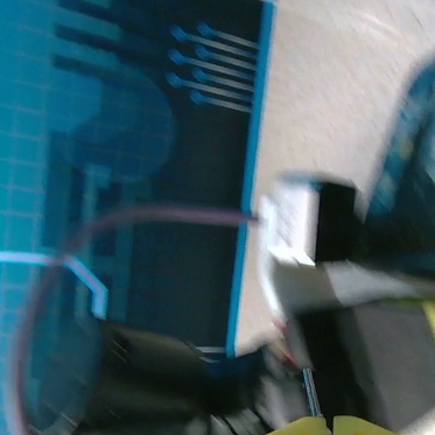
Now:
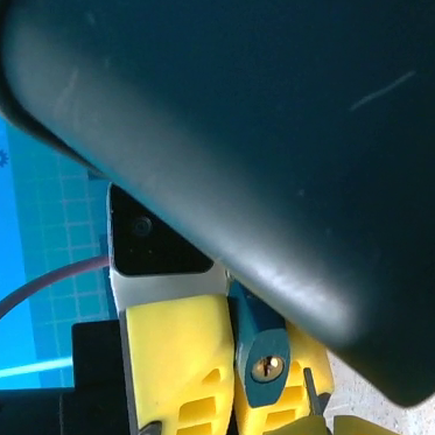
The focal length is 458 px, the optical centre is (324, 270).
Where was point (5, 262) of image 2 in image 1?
out of view
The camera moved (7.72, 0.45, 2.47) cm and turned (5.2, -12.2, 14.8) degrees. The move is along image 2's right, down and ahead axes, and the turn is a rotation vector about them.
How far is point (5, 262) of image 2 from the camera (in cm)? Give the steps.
In image 1: out of view, so can't triangulate
Depth by eye ≈ 69.6 cm
